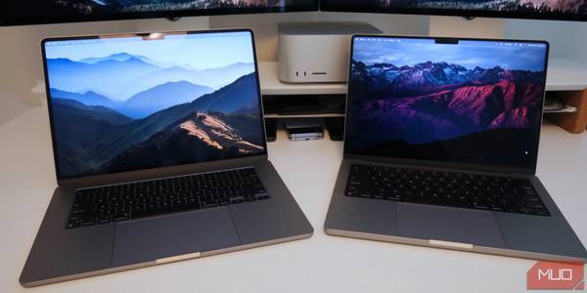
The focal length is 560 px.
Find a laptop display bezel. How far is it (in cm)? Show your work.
Pixel: (157, 169)
Edges: (49, 124), (262, 103)
Apparent size = √((262 - 49)² + (124 - 103)²) = 214 px
Real size ≈ 32.4 cm
Depth = focal length × real size / apparent size = 560 × 32.4 / 214 = 84.8 cm
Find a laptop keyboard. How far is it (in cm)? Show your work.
Pixel: (444, 188)
Edges: (348, 179), (540, 200)
Apparent size = √((540 - 348)² + (200 - 179)²) = 193 px
Real size ≈ 28.2 cm
Depth = focal length × real size / apparent size = 560 × 28.2 / 193 = 81.8 cm
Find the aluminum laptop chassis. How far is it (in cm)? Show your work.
Pixel: (160, 230)
Edges: (31, 250), (295, 203)
Apparent size = √((295 - 31)² + (250 - 203)²) = 268 px
Real size ≈ 34.6 cm
Depth = focal length × real size / apparent size = 560 × 34.6 / 268 = 72.3 cm
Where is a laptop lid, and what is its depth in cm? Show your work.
Pixel: (152, 101)
Edges: (50, 106), (259, 93)
Apparent size = √((259 - 50)² + (106 - 93)²) = 209 px
Real size ≈ 32.1 cm
Depth = focal length × real size / apparent size = 560 × 32.1 / 209 = 86.0 cm
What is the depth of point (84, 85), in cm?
83.2
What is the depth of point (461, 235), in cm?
72.8
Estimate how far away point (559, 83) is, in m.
0.980
